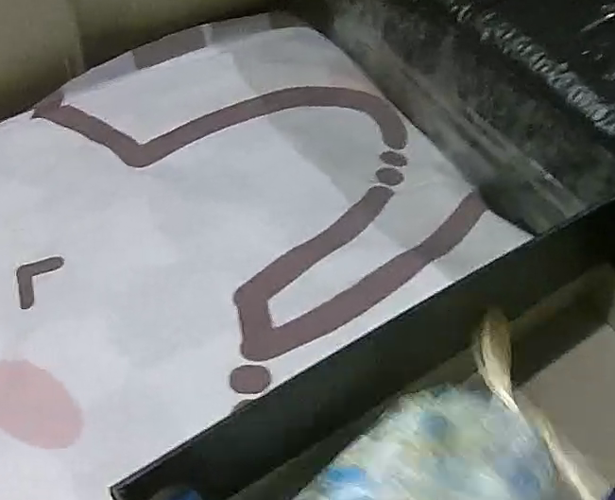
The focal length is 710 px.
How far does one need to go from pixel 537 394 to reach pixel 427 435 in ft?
0.24

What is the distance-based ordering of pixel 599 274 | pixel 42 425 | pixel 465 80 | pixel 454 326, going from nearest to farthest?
pixel 454 326 < pixel 42 425 < pixel 599 274 < pixel 465 80

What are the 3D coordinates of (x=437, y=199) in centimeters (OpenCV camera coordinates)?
(5.7, -2.2, 30.9)

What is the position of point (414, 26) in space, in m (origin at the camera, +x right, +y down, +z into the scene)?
(0.045, -0.100, 0.300)

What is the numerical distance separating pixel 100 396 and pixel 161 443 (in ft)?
0.10

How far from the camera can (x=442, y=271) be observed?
28.3 cm

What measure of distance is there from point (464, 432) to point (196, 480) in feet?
0.25

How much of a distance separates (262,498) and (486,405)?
7.3 centimetres

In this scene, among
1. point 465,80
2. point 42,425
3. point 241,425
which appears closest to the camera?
point 241,425

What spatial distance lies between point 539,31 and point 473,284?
0.12 metres

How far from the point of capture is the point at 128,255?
0.28m

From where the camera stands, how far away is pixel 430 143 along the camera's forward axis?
33.2 centimetres

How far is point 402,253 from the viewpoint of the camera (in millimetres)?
288

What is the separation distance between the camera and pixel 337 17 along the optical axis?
36.4 cm

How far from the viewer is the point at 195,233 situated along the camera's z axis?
0.29 metres

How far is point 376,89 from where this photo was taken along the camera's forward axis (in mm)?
351

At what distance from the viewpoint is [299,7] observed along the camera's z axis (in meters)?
0.40

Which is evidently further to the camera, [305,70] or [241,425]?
[305,70]

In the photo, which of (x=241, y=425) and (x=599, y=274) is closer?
(x=241, y=425)

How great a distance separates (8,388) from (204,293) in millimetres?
84

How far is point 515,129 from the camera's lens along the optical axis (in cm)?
27.4

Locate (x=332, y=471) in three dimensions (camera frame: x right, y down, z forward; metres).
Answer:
(0.006, 0.063, 0.196)

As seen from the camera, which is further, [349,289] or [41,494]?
[349,289]
